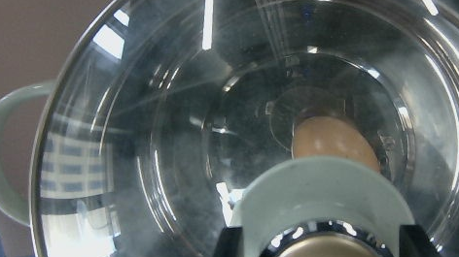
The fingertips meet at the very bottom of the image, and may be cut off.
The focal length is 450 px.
How far do you have to raise or lower the gripper, in its own frame, to point straight at the tan egg at column 319, row 135?
0.7 inches up
Approach-axis distance from fingertips to the tan egg at column 319, row 135, please.
A: 2.1 inches B: 4.4 inches
B
